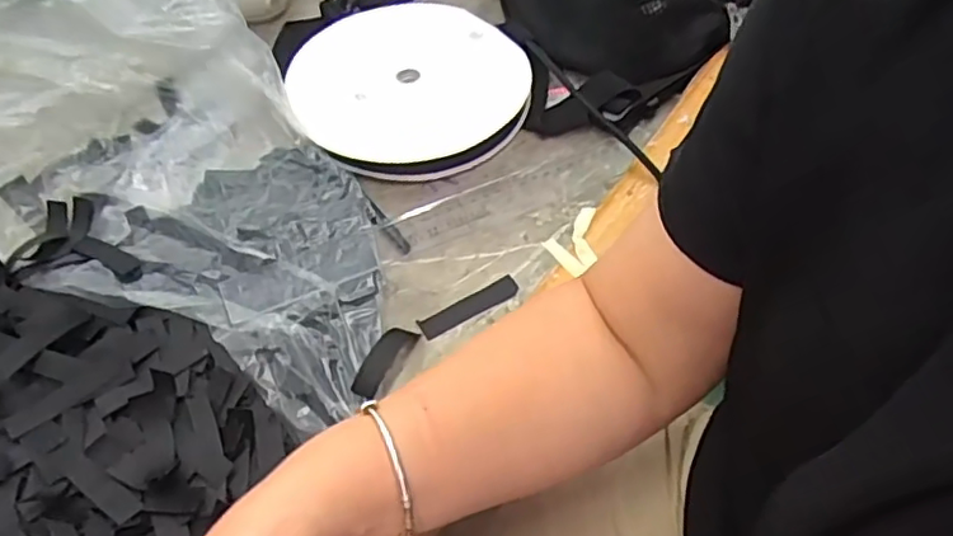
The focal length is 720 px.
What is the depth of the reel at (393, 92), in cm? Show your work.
Edge pixels: (284, 92), (532, 92)
Actual span ≈ 19.9 cm
Apparent span = 532 − 284 = 248 px
Depth = focal length × actual span / apparent span = 720 × 19.9 / 248 = 57.8 cm
